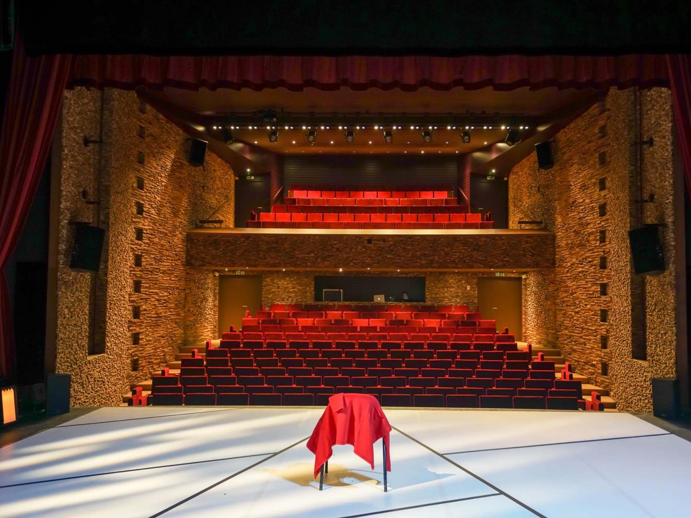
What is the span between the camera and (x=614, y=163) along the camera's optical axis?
7039 millimetres

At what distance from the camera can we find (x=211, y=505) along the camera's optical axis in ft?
9.58

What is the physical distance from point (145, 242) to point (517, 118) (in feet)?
24.7

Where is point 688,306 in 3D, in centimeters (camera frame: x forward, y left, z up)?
(558, -409, -56)

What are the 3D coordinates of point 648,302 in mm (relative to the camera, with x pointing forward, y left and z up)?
(6142, -3964, -568)

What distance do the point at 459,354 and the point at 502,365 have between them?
0.65 m

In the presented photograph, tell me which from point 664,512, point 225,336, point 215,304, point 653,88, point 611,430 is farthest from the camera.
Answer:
point 215,304

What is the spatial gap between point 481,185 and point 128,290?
29.4 feet

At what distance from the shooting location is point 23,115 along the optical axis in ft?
17.4

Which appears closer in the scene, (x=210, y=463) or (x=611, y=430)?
(x=210, y=463)

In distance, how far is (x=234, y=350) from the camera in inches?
294

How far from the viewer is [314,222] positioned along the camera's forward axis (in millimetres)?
10850

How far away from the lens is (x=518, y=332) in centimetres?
1123

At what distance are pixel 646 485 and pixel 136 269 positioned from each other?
731cm

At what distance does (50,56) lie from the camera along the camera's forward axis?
528 cm

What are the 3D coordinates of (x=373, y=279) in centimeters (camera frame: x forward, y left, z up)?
(1179, -68, -50)

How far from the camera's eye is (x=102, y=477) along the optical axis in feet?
11.1

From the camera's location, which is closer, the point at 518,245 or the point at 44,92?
the point at 44,92

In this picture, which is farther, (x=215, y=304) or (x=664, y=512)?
(x=215, y=304)

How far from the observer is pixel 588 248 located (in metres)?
8.12

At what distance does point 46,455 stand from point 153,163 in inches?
223

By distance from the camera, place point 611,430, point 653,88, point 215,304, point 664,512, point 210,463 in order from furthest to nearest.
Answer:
point 215,304 > point 653,88 > point 611,430 > point 210,463 > point 664,512

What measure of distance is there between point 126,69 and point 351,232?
5.41 metres
